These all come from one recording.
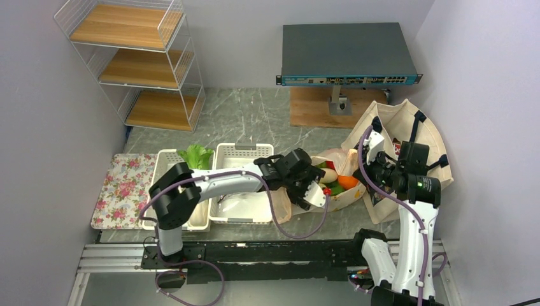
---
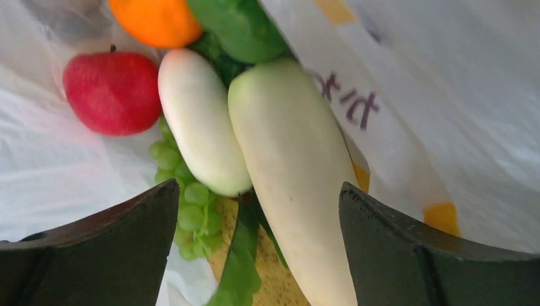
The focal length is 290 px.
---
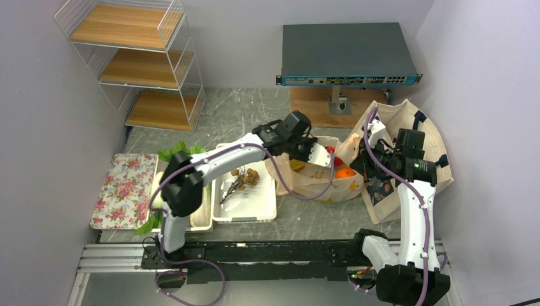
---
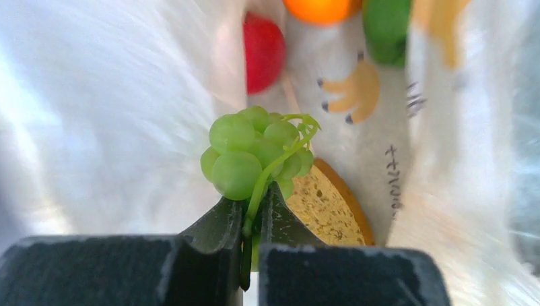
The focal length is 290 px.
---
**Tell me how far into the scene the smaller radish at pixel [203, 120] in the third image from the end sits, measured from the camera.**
217 millimetres

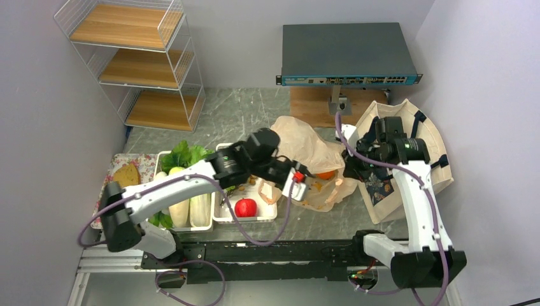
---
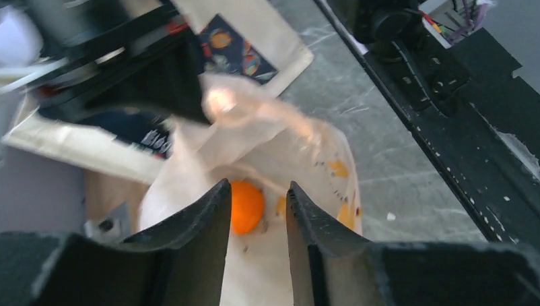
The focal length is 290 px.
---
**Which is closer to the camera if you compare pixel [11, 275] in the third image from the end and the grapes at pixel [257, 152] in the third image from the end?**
pixel [11, 275] in the third image from the end

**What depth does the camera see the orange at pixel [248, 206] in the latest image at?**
428 millimetres

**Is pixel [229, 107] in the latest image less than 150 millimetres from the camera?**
no

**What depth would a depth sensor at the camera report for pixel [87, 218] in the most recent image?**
688 millimetres

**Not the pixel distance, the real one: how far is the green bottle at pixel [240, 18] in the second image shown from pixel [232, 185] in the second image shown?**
116 millimetres

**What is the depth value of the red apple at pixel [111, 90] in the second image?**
234 millimetres

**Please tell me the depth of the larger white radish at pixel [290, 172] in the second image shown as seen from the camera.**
177 millimetres

